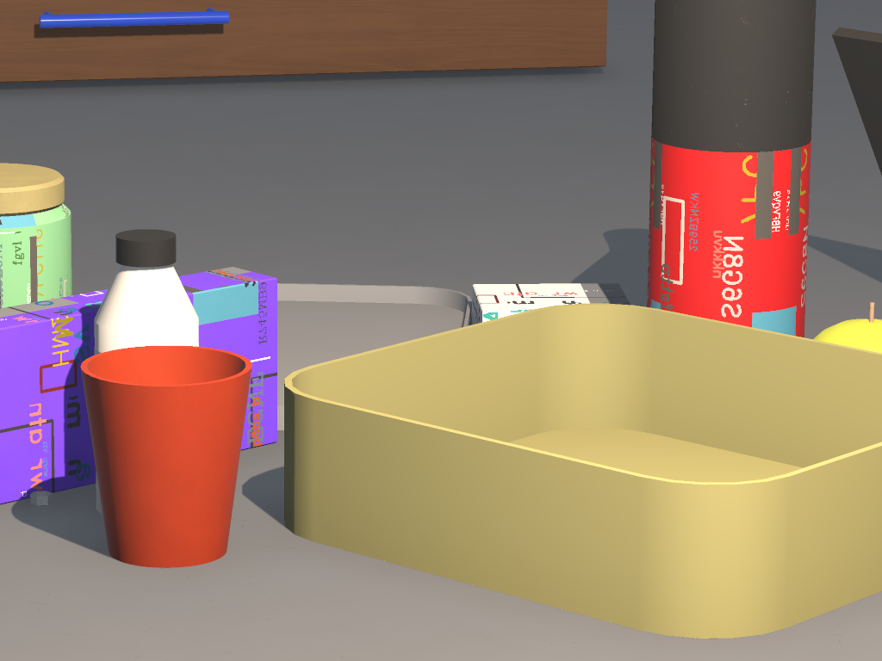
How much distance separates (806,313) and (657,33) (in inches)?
13.78

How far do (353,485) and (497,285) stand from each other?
18.64 inches

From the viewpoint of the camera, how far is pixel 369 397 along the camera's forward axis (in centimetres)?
183.3

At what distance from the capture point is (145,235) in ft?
5.820

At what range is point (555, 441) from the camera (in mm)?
1926

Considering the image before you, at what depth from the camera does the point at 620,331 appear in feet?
6.372

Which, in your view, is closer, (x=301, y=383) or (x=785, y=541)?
(x=785, y=541)

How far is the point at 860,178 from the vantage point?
105.74 inches

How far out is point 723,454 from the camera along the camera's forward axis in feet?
6.254

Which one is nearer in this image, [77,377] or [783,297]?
[77,377]

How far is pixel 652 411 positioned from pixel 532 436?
0.067 m

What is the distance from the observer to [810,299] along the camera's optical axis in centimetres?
228.3

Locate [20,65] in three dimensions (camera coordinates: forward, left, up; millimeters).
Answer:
(3009, 354, 223)

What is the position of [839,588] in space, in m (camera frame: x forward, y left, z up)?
(1.655, -0.184, -0.119)

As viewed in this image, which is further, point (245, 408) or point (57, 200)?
point (57, 200)

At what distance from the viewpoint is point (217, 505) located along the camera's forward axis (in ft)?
5.602

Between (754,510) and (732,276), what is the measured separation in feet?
1.191
